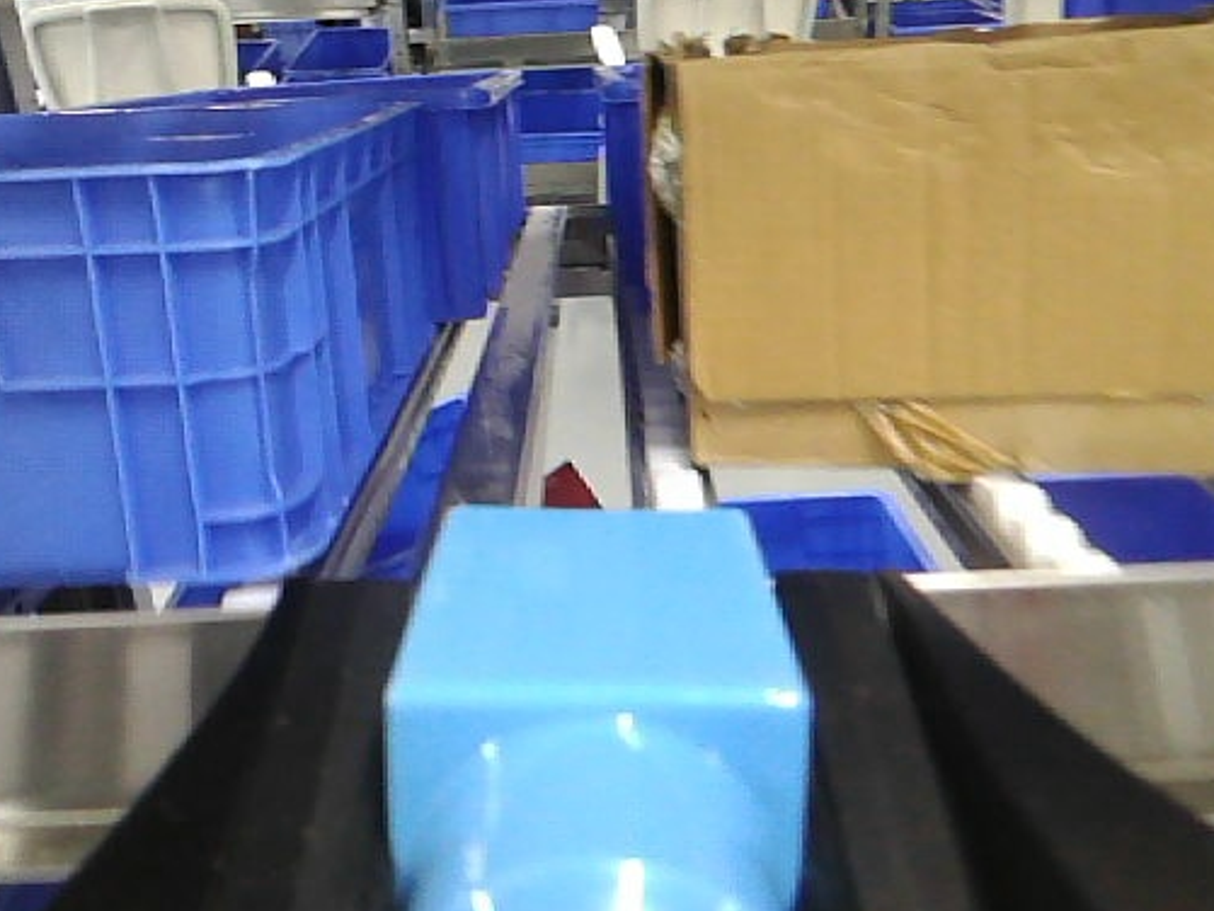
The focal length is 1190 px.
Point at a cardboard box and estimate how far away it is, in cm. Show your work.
Location: (1023, 228)
Endpoints: (1003, 35), (1003, 468)
Span in the image = 468 − 35 = 433 px
Real span ≈ 19.1 cm
Distance from the camera = focal length × real span ÷ span in the image = 1190 × 19.1 ÷ 433 = 52.5 cm
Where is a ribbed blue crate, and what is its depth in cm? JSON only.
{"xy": [124, 379], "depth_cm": 45.5}
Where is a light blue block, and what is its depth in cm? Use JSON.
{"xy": [602, 740], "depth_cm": 8.6}
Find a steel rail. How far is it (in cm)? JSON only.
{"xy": [54, 725], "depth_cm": 41.9}
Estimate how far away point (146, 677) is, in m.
0.416
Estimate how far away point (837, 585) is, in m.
0.108
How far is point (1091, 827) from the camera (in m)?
0.074
